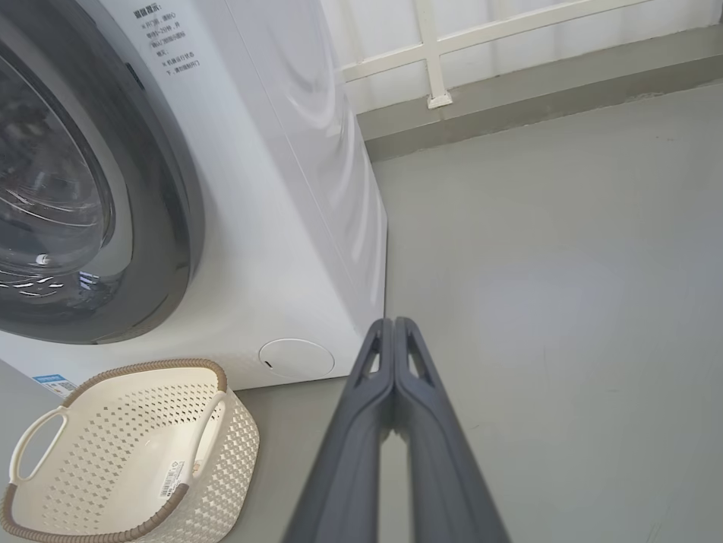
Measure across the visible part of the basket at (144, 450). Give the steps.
Actual size ≈ 31.7 cm
Opposite edges: (14, 450), (257, 450)
Size in the image = 257 − 14 = 243 px
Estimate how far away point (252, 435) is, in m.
0.50
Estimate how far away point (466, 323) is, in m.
0.60
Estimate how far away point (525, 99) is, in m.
0.99
